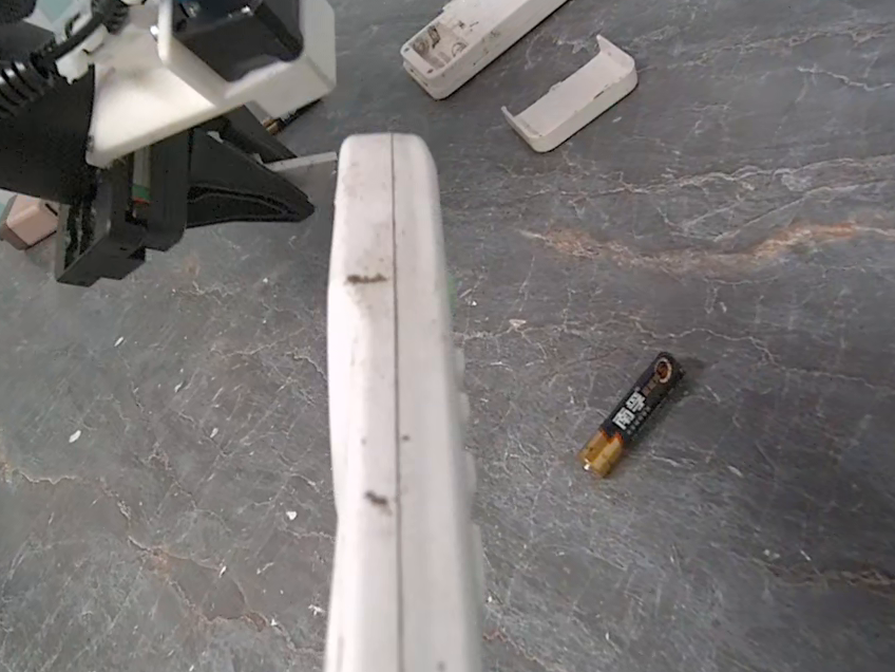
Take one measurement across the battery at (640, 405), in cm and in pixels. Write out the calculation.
True span: about 4.2 cm
Edge pixels: (589, 468), (676, 361)
Span in pixels = sqrt((676 - 589)^2 + (468 - 361)^2) = 138 px
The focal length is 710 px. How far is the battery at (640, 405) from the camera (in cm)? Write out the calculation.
Distance from the camera = focal length * true span / span in pixels = 710 * 4.2 / 138 = 21.6 cm
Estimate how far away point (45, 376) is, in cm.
44.1
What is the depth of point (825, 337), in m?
0.21
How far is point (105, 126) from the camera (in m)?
0.25
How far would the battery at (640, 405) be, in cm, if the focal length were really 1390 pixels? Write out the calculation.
Distance from the camera = focal length * true span / span in pixels = 1390 * 4.2 / 138 = 42.3 cm
